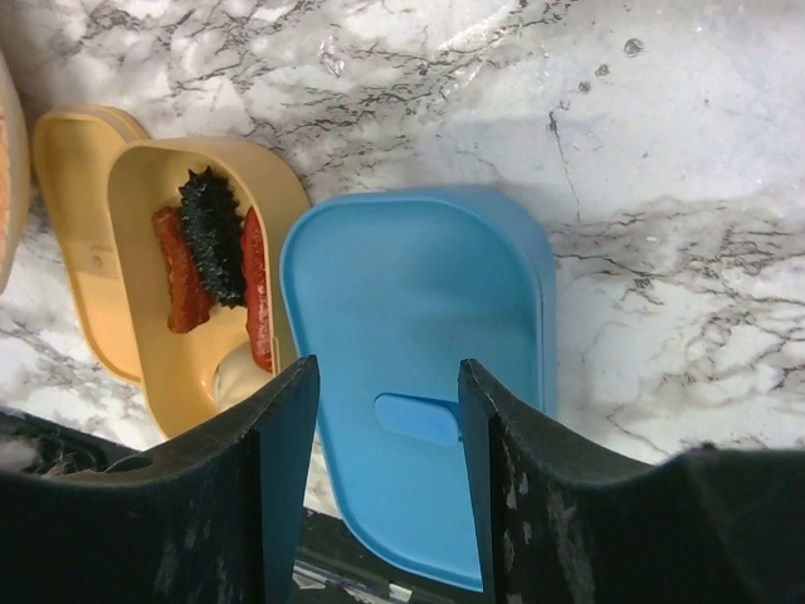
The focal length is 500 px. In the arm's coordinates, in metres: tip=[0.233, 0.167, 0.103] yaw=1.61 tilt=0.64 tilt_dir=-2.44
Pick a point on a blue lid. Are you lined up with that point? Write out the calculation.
Blue lid: pixel (406, 283)
Going straight down, the gripper lands at: (438, 318)
Error right in the image ≈ -0.013 m
Error up in the image ≈ 0.013 m
Image right, in the arm's axes = (cos(yaw), sin(yaw)) = (cos(1.61), sin(1.61)) = (-0.039, 0.999)
Image up, in the arm's axes = (-sin(yaw), cos(yaw)) = (-0.999, -0.039)
Move = error right · image right + error up · image up = -0.013 · (-0.039, 0.999) + 0.013 · (-0.999, -0.039) = (-0.012, -0.013) m
Goal = tip + move = (0.233, 0.167) + (-0.012, -0.013) = (0.221, 0.154) m
Length of the move = √((-0.012)² + (-0.013)²) = 0.018 m
Lined up (within 0.02 m)? 0.018 < 0.02, so yes
